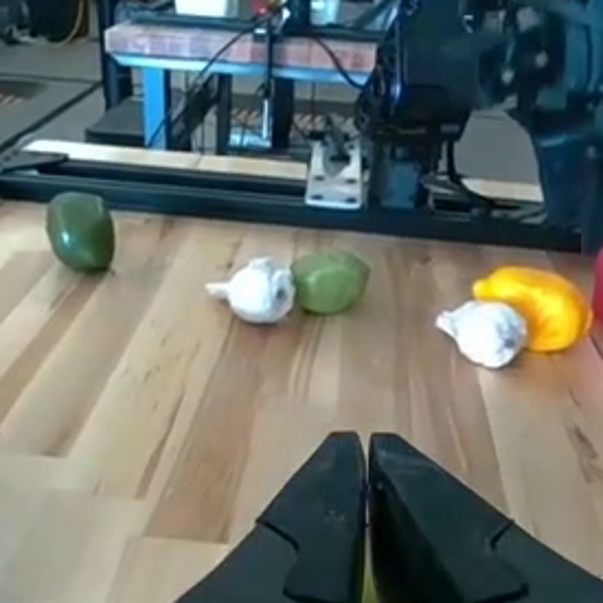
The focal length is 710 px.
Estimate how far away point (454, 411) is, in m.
0.415
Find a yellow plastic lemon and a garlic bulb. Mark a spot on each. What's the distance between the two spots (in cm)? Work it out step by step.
Yellow plastic lemon: at (536, 292), depth ≈ 46.4 cm
Garlic bulb: at (487, 330), depth ≈ 43.5 cm
Gap in the image plane ≈ 4.6 cm
Depth gap = 46.4 − 43.5 = 2.9 cm
Straight-line distance = √(gap in the image plane² + depth gap²) = √(4.6² + 2.9²) = 5.4 cm
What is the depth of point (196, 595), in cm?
6.0
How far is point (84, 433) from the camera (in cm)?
37.5
